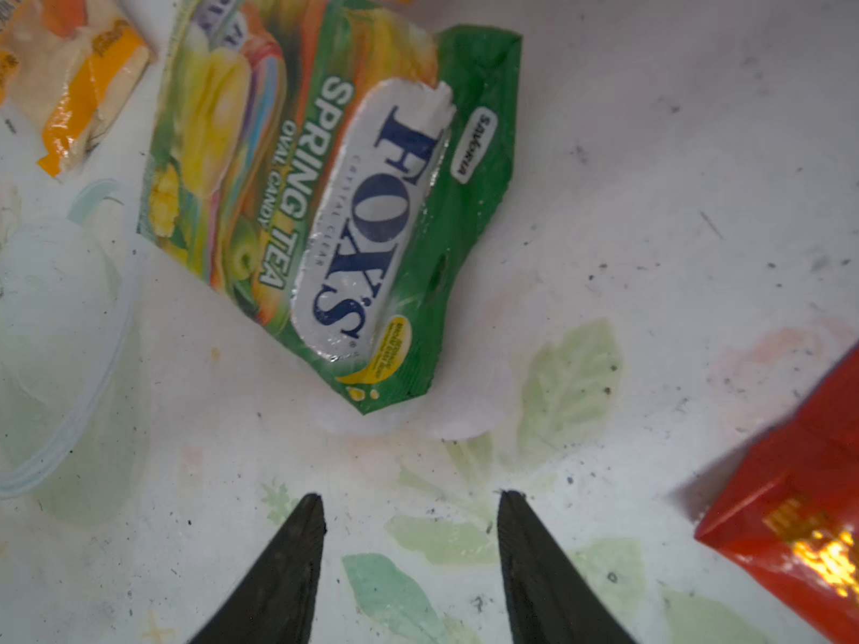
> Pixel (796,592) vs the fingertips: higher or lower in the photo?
lower
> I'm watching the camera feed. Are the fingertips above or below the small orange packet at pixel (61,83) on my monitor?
below
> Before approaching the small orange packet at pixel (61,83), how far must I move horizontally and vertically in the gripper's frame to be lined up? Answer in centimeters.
18.1 centimeters left; 10.2 centimeters up
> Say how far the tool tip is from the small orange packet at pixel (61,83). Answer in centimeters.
roughly 26.2 centimeters
